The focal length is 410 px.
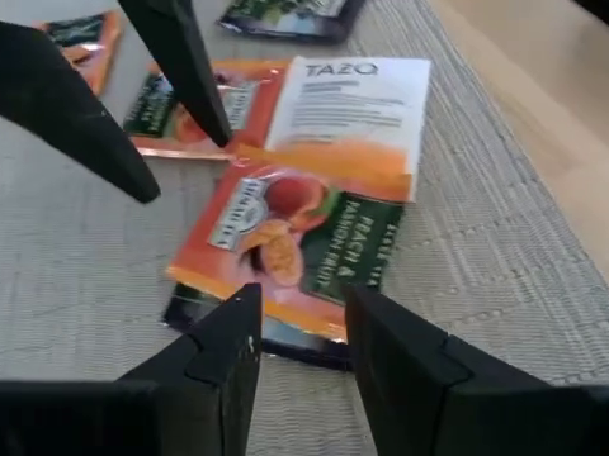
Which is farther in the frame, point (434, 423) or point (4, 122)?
point (4, 122)

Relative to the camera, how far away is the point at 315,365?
13.3cm

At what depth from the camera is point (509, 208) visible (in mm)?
151

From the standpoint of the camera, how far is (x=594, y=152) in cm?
15.8

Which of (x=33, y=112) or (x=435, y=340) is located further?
(x=33, y=112)

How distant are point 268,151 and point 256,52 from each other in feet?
0.237

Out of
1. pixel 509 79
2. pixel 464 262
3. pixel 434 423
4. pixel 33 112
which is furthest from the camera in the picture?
pixel 509 79

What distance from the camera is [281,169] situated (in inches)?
6.60

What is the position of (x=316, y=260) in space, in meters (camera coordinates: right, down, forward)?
(0.004, 0.011, 0.145)

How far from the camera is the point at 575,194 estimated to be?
151 millimetres

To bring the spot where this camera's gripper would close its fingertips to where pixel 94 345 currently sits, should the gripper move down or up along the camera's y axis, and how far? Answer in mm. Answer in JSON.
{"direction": "down", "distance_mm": 24}

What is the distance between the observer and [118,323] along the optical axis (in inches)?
5.93

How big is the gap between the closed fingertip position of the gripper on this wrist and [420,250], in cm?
5.5

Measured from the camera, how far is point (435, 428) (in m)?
0.062

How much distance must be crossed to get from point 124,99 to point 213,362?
0.193 meters

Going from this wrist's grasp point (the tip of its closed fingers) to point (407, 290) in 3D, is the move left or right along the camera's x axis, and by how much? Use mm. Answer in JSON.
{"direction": "right", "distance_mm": 34}

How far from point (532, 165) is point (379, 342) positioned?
11.3 centimetres

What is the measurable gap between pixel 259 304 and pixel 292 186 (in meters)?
0.078

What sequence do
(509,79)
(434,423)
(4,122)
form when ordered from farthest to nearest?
(4,122), (509,79), (434,423)

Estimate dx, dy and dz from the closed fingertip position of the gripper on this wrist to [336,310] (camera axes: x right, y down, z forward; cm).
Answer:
(1.0, 0.7, 2.6)

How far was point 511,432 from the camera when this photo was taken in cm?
4.7

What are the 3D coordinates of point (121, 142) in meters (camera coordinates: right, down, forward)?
(-0.060, -0.028, 0.129)

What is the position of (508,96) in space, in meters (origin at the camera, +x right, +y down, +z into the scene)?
(0.084, -0.054, 0.177)

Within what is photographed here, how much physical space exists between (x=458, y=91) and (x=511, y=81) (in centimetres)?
2.2

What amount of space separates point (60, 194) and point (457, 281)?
178 mm

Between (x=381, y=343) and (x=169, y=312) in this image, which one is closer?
(x=381, y=343)

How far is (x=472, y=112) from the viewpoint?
0.175 metres
